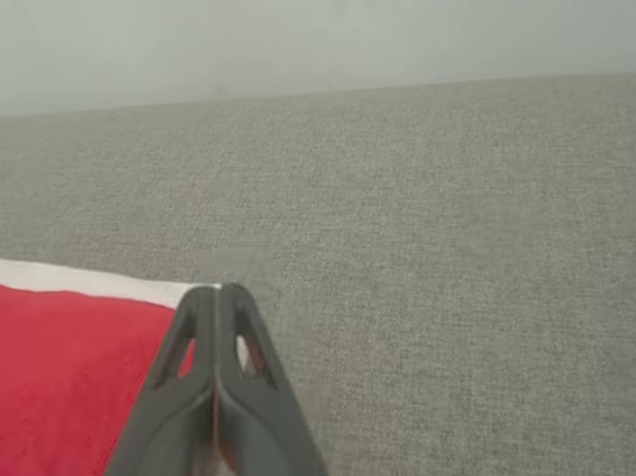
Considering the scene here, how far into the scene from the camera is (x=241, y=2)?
48.3cm

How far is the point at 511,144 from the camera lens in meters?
0.279

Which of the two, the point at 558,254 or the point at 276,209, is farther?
the point at 276,209

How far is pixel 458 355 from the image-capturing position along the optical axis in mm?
190

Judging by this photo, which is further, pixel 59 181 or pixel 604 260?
pixel 59 181

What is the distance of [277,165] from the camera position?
0.965 feet

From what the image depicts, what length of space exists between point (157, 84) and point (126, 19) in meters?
0.063

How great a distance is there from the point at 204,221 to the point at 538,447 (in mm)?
166

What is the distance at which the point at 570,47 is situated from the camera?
0.465m

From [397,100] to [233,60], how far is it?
0.224 m

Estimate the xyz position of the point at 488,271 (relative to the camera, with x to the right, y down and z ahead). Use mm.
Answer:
(61, 13, 216)

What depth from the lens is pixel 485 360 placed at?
187mm

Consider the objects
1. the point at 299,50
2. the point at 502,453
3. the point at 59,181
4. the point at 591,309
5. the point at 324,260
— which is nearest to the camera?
the point at 502,453

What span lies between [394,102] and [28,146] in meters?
0.236

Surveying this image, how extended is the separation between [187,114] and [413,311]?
0.230 metres

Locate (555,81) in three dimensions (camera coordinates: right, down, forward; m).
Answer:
(0.123, -0.082, 0.328)

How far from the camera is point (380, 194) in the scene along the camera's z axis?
0.261 m

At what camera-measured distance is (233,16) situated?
1.613ft

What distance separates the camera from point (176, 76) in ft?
1.754

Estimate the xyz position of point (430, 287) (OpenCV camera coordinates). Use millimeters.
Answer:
(40, 19, 214)

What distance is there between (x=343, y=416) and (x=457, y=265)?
0.250 ft

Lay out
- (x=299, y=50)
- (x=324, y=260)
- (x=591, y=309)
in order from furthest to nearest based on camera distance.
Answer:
(x=299, y=50)
(x=324, y=260)
(x=591, y=309)
